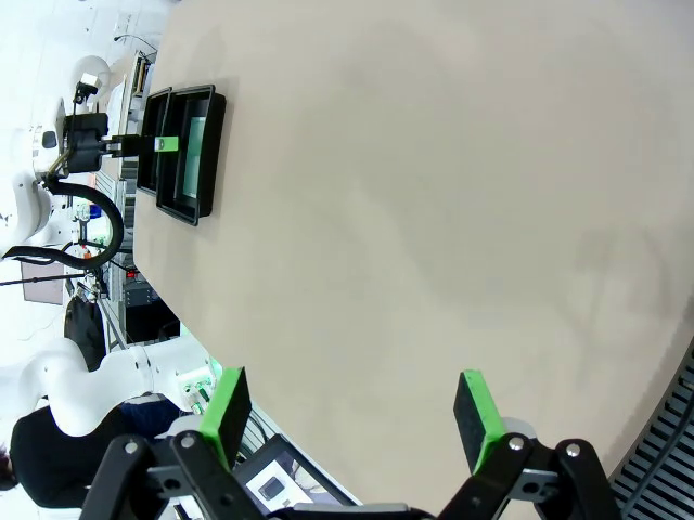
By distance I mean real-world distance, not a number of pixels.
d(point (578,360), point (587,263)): 2.4 in
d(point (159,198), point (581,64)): 24.1 in
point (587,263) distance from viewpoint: 7.9 in
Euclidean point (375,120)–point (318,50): 4.6 in
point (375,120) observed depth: 11.9 in
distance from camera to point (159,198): 23.3 in
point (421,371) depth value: 11.5 in
